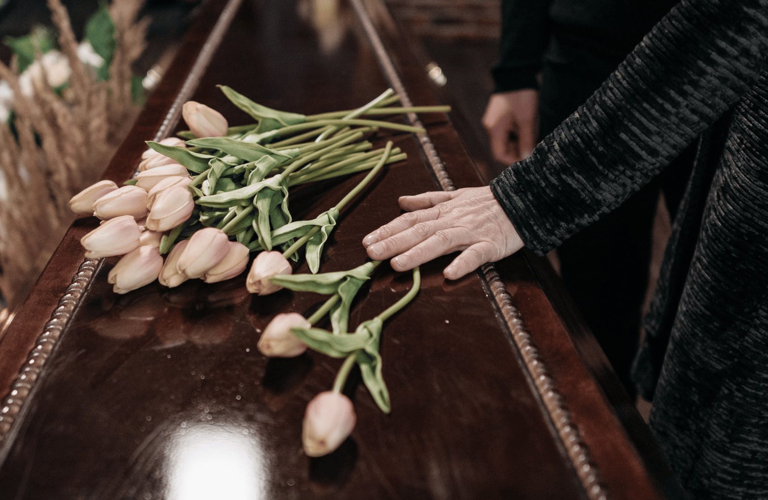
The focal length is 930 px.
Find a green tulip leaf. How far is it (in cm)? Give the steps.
Location: (241, 148)
Opposite edges: (178, 146), (295, 156)
Size in pixels = sqrt((295 - 178)^2 + (156 - 146)^2) = 117 px
True size: about 14.0 cm
Depth = focal length * true size / size in pixels = 930 * 14.0 / 117 = 111.3 cm
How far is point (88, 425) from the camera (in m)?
0.878
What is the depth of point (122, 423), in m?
0.880
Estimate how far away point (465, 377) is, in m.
0.917
